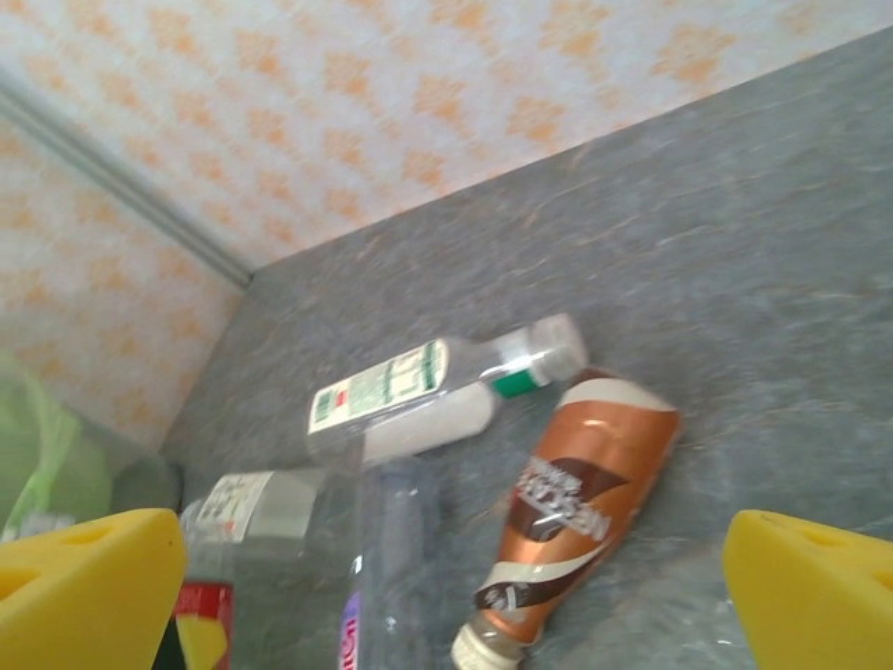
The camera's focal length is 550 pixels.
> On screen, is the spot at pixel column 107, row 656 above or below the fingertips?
below
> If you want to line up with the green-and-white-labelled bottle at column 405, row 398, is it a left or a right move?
left
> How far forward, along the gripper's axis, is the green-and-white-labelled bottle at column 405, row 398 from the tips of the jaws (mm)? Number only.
231
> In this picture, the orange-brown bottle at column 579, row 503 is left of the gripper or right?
right
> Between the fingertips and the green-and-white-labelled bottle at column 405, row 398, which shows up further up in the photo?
the green-and-white-labelled bottle at column 405, row 398
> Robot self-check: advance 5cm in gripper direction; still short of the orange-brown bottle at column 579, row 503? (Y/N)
Y
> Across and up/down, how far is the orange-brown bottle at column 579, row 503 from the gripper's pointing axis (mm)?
59 right and 111 down
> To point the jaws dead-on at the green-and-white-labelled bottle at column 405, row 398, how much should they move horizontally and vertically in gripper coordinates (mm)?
31 left and 122 down
